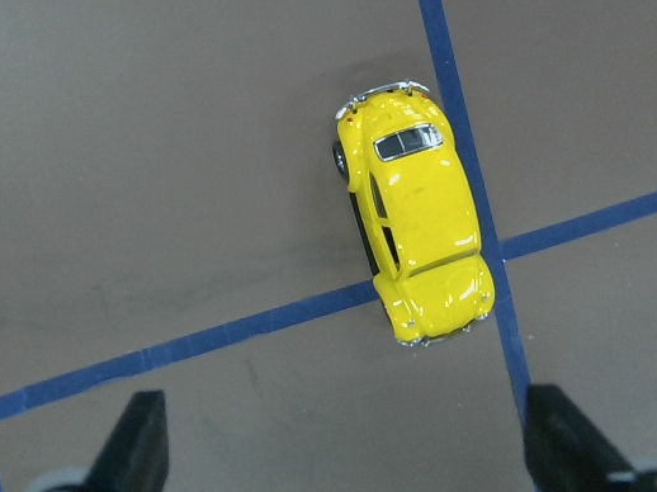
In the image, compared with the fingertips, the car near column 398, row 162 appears higher.
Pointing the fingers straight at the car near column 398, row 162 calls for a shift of 2.7 centimeters to the right and 5.9 centimeters up.
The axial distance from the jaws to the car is 7.4 centimeters.
